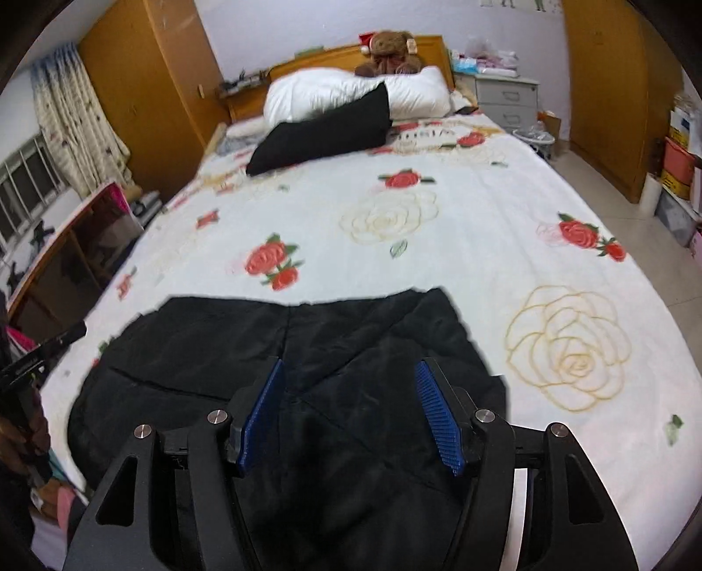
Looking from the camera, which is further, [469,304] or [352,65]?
[352,65]

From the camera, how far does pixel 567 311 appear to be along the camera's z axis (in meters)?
0.257

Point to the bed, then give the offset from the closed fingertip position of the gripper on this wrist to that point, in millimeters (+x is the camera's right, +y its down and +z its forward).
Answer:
(483, 220), offset (232, -167, 287)

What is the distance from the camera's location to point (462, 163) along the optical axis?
1.917 feet

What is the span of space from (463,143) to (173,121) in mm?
1525

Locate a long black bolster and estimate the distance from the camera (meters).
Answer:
[323, 132], 0.758 meters

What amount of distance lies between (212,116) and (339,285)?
5.381 ft

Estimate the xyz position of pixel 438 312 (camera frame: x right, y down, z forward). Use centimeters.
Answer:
(7.1, 1.3, 20.5)

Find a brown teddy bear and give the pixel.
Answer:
(388,51)

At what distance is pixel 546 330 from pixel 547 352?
33 mm

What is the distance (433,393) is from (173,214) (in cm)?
116.2

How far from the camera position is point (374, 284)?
1.245ft

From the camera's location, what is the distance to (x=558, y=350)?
8.96 inches

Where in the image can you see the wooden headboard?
(334,59)

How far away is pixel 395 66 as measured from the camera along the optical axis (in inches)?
39.99

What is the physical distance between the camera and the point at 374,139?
0.755 metres

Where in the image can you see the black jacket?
(272, 352)

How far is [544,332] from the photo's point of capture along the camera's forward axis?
0.820 feet

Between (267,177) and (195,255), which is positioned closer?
(195,255)

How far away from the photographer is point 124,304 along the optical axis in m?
0.549

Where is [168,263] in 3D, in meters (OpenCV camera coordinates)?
(-0.488, -0.085, 0.609)

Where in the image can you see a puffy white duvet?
(351,95)

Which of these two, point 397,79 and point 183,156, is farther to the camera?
point 183,156
